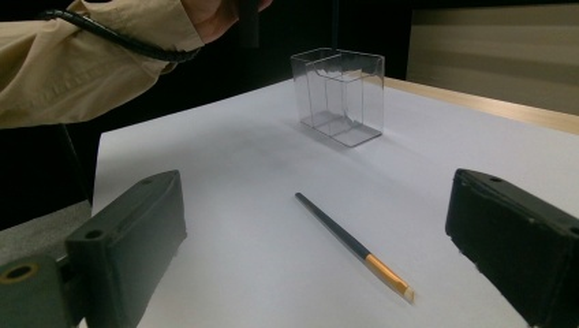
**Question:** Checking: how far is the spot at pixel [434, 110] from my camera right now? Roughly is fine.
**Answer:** Approx. 17 in

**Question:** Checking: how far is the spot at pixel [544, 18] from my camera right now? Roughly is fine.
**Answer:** Approx. 45 in

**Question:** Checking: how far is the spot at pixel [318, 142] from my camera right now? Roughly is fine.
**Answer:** Approx. 16 in

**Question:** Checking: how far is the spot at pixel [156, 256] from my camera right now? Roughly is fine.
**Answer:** Approx. 3 in

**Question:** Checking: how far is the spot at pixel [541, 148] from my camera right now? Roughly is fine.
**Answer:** Approx. 12 in

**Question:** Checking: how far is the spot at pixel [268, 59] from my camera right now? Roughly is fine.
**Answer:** Approx. 44 in

